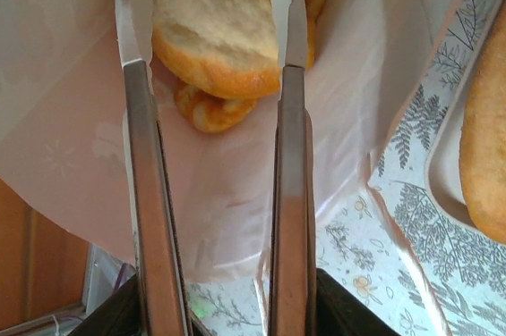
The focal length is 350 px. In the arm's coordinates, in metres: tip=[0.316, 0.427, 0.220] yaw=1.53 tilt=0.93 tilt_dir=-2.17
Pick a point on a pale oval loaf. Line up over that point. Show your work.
Pale oval loaf: at (219, 34)
Going straight down, the gripper lands at: (450, 210)
Error right in the image ≈ -0.088 m
Error up in the image ≈ 0.110 m
Image right, in the arm's axes = (cos(yaw), sin(yaw)) = (cos(1.53), sin(1.53)) = (0.041, 0.999)
Image up, in the arm's axes = (-sin(yaw), cos(yaw)) = (-0.999, 0.041)
Move = error right × image right + error up × image up = -0.088 × (0.041, 0.999) + 0.110 × (-0.999, 0.041) = (-0.113, -0.083) m
Goal = tip + move = (0.316, 0.427) + (-0.113, -0.083) = (0.203, 0.344) m
Distance to move = √((-0.113)² + (-0.083)²) = 0.140 m
Lined up already (within 0.02 m)? 0.140 ≥ 0.02, so no
